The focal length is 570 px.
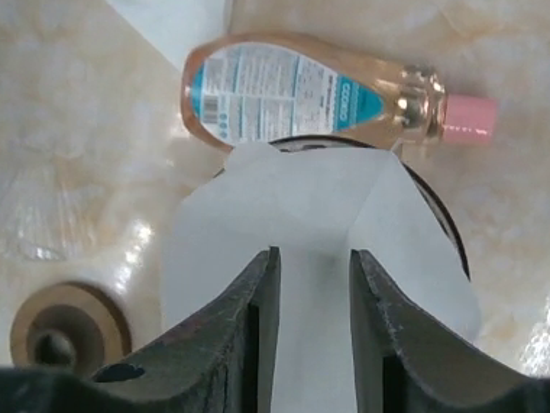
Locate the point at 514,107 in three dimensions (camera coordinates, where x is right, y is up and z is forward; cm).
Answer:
(16.1, 6.6, 36.6)

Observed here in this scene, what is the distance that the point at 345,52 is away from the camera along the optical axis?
1.166 ft

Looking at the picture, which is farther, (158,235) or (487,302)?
(158,235)

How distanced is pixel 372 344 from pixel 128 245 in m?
0.386

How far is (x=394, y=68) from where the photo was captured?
0.347m

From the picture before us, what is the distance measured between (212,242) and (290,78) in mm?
207

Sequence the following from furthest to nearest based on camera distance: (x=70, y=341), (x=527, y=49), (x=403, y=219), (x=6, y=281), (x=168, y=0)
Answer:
(x=6, y=281) → (x=70, y=341) → (x=168, y=0) → (x=527, y=49) → (x=403, y=219)

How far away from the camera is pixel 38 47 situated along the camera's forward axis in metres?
0.464

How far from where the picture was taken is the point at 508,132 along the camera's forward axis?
369mm

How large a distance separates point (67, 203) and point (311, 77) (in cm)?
23.4

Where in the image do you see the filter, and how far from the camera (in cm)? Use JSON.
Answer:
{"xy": [300, 215], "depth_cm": 16.3}

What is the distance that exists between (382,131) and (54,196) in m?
0.275

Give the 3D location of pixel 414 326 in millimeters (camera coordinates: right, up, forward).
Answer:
(23, -20, 92)

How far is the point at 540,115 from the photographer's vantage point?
1.187 feet

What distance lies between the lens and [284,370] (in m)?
0.167

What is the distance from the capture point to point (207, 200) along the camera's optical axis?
6.78 inches

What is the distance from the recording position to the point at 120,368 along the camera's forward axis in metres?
0.077

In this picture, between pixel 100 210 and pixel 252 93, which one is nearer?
pixel 252 93
